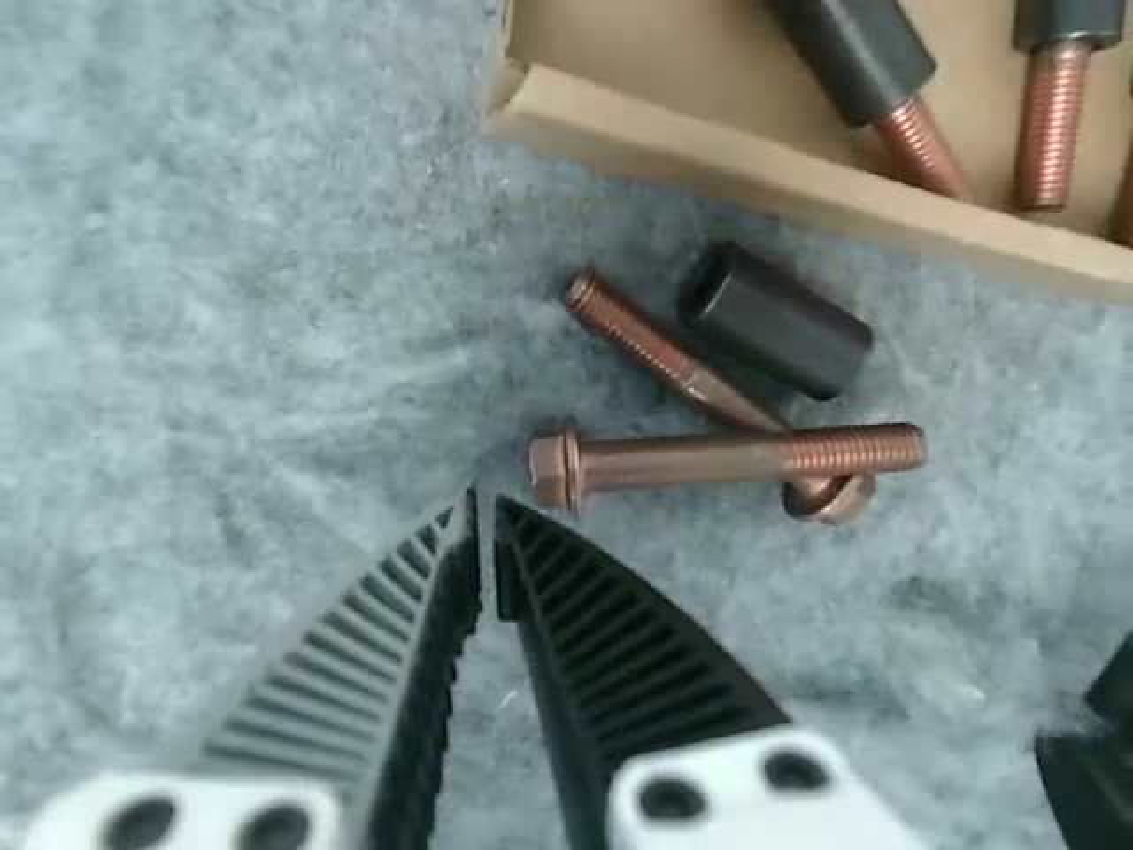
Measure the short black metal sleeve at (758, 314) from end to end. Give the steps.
True size ≈ 3.7 cm
Edge pixels: (689, 277), (858, 369)
Size in the image = √((858 − 689)² + (369 − 277)²) = 192 px
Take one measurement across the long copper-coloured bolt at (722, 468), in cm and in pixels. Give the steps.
True size ≈ 7.7 cm
Edge pixels: (532, 471), (921, 465)
Size in the image = √((921 − 532)² + (471 − 465)²) = 389 px
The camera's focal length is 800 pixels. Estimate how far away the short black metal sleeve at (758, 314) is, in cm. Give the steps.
Depth = focal length × true size / size in the image = 800 × 3.7 / 192 = 15.4 cm
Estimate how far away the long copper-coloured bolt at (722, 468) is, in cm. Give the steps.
Depth = focal length × true size / size in the image = 800 × 7.7 / 389 = 15.8 cm
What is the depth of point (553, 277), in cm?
15.0
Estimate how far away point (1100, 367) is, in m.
0.168
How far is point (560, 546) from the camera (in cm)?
12.0
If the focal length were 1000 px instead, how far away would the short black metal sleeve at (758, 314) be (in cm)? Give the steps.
Depth = focal length × true size / size in the image = 1000 × 3.7 / 192 = 19.3 cm
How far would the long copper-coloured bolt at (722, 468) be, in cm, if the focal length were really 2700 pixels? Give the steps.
Depth = focal length × true size / size in the image = 2700 × 7.7 / 389 = 53.4 cm
